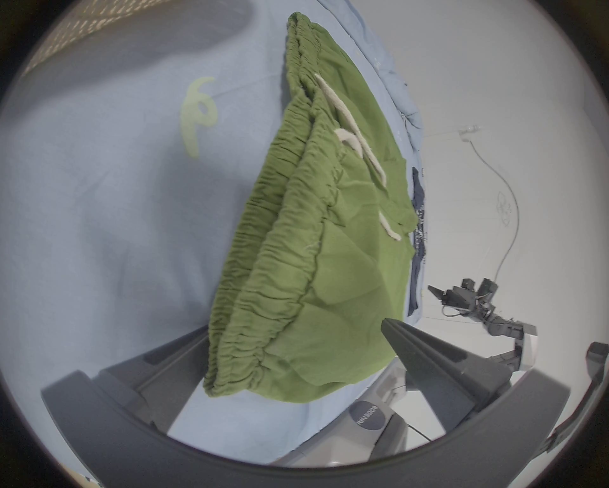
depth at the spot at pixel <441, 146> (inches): 36.0
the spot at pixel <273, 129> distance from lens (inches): 4.0
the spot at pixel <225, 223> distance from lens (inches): 3.3
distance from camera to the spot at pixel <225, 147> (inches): 3.1
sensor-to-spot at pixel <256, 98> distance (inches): 3.5
